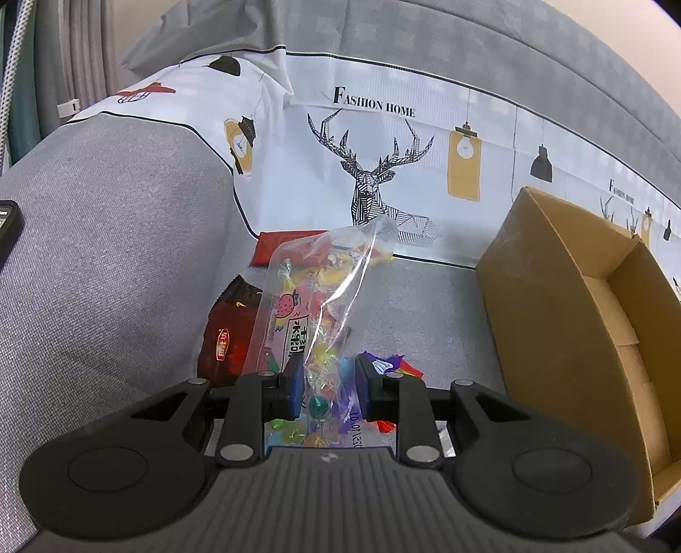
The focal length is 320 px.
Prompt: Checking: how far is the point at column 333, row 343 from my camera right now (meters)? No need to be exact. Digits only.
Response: 0.16

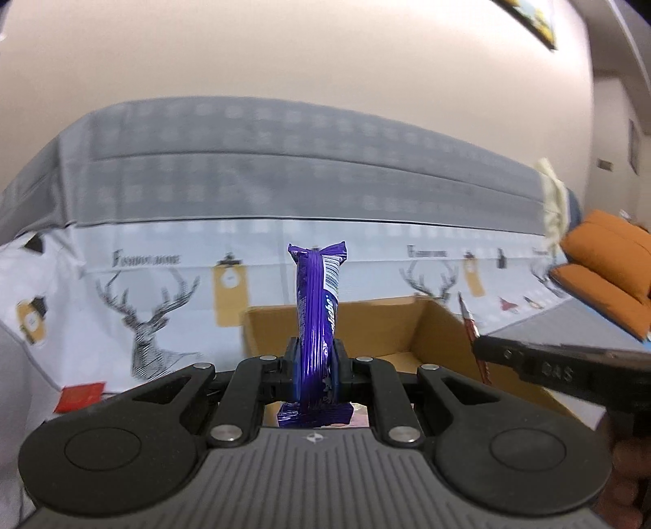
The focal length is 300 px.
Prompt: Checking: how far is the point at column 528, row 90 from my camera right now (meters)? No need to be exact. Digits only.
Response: 0.92

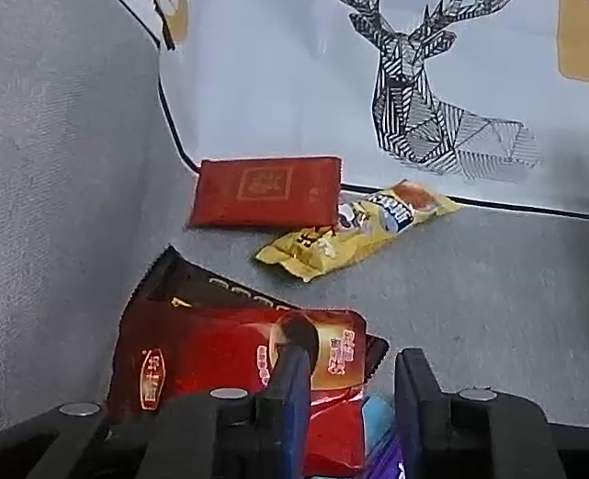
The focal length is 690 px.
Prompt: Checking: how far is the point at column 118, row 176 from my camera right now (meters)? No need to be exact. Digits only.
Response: 0.28

